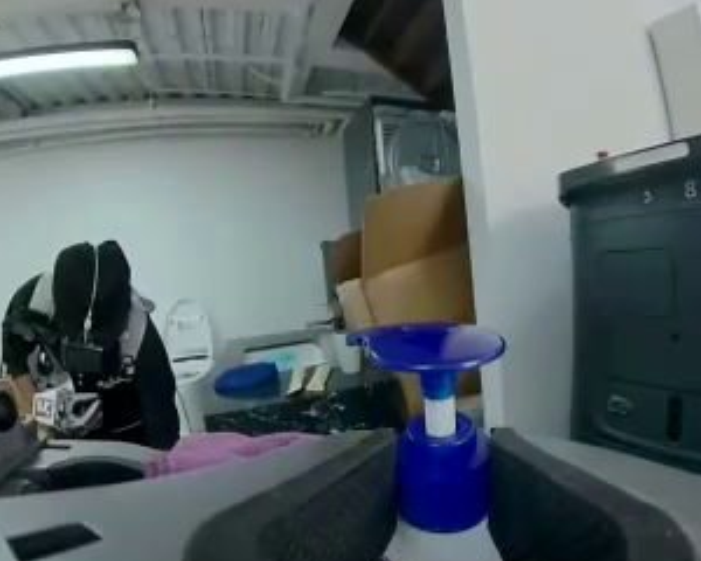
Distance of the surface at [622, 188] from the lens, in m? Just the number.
0.50
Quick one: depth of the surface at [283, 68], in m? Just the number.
2.49
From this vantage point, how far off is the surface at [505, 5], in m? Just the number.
0.81
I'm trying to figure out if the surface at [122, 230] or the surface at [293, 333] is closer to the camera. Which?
surface at [293, 333]
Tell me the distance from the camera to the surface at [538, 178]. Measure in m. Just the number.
0.84
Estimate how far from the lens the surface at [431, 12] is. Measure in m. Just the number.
1.72
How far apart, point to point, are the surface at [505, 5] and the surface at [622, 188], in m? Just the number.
0.73
